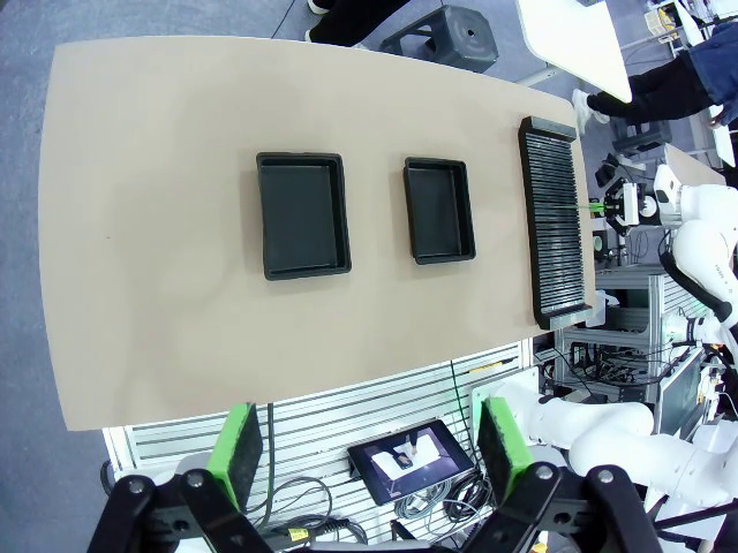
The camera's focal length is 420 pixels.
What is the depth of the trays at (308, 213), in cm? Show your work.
Physical size ~ 13.0 cm
Edges: (262, 217), (345, 210)
Size in the image = sqrt((345 - 262)**2 + (217 - 210)**2) = 83 px
Depth = focal length * physical size / size in the image = 420 * 13.0 / 83 = 65.8 cm
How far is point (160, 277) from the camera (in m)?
0.55
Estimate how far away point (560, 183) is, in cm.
91.1
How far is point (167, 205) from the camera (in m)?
0.55
